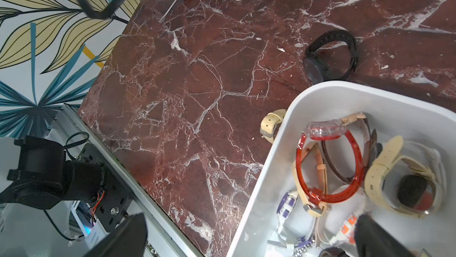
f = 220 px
Would the gripper's fingertips need to travel 410 millimeters or less in a straight line to reach the white storage box @ 453,234?

Yes.

Considering only the image's vertical axis, to reach the black watch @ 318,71, which way does the white storage box @ 453,234 need to move?

Up.

Say left or right: where is the black watch relative to the gripper in the picture?

Right.

